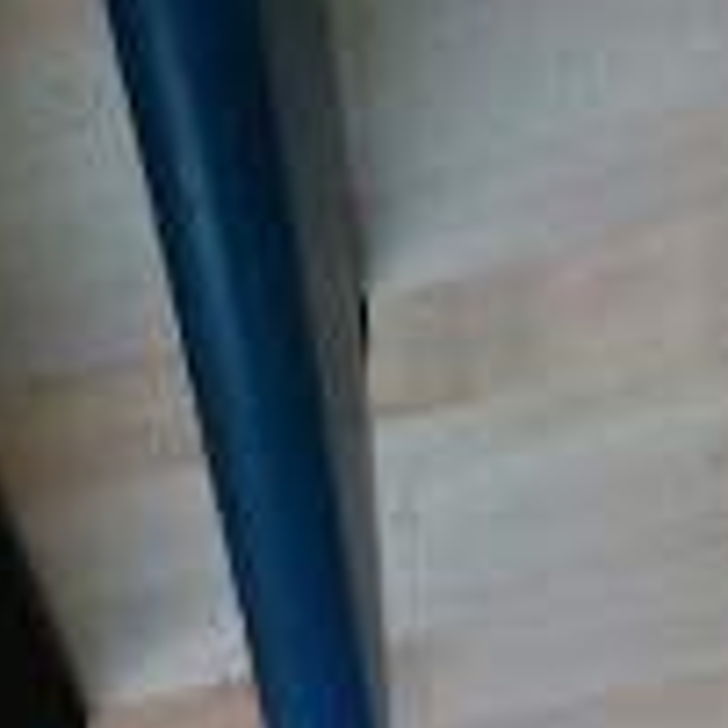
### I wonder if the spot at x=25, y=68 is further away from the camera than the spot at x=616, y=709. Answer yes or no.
No.

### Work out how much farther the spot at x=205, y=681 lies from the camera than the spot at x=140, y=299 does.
Roughly 6.2cm.

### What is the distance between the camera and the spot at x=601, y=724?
Roughly 34.2cm.

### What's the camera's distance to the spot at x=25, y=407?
Roughly 28.7cm.

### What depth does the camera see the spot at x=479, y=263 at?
Roughly 26.7cm.

